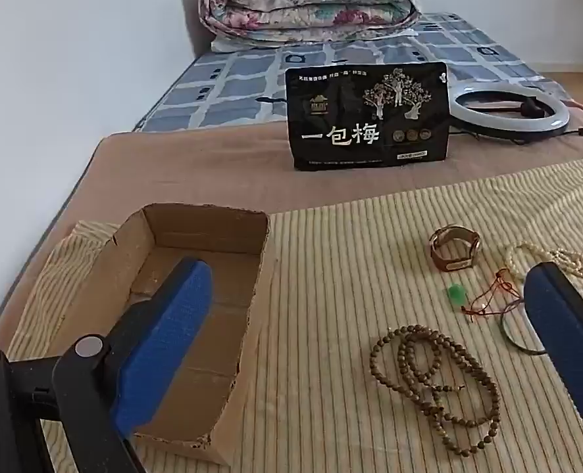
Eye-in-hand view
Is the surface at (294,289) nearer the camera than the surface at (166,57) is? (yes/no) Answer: yes
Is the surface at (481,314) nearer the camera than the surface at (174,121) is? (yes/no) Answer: yes
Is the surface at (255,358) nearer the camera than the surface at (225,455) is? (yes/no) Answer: no
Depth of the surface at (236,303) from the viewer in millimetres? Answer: ~415 mm
